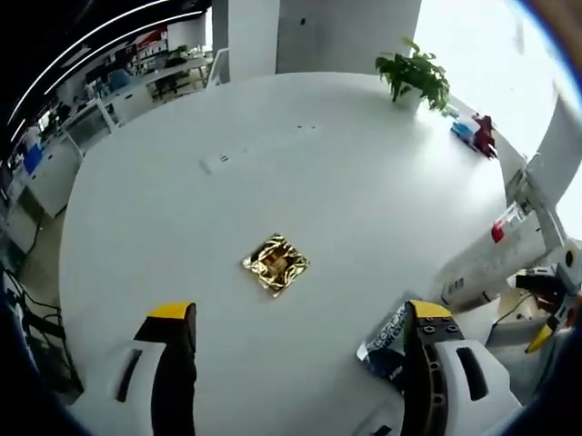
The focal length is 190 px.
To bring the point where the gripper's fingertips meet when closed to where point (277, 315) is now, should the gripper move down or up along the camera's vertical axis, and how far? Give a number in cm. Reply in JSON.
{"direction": "down", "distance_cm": 6.0}

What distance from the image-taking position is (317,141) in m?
0.398

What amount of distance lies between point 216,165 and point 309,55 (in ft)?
9.962

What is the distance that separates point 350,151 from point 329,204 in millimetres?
168

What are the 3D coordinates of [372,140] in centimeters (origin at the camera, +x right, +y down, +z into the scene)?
(19.4, -19.4, 42.7)

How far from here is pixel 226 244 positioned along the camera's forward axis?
242 millimetres

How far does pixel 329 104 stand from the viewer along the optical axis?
54.9cm

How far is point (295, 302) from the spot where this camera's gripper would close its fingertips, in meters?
0.094

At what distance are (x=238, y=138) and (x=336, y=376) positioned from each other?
0.456 m

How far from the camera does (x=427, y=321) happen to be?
6.7 centimetres

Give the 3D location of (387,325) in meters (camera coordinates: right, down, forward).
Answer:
(0.113, 0.132, 0.187)

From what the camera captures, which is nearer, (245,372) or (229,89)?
(245,372)

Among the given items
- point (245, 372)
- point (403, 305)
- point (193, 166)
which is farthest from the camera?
point (193, 166)

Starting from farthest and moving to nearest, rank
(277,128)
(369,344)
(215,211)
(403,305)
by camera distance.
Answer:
1. (277,128)
2. (215,211)
3. (403,305)
4. (369,344)

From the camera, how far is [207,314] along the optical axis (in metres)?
0.187

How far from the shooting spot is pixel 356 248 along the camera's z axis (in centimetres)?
25.1

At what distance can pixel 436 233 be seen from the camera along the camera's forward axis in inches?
10.76

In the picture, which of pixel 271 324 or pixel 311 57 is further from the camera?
pixel 311 57

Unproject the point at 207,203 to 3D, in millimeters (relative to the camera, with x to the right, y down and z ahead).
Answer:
(-138, -23, 281)

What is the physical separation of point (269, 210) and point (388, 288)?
200 millimetres

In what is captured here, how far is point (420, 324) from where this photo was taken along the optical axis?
0.219 feet

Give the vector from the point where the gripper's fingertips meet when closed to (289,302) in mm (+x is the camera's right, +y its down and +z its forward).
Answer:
(-4, 47, 81)

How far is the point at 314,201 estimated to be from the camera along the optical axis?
0.295 m

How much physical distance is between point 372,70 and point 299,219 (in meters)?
2.687

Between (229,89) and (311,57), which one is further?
(311,57)

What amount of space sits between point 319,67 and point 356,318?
3.158m

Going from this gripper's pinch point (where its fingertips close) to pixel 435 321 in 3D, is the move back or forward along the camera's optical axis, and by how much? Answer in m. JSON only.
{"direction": "back", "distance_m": 0.060}
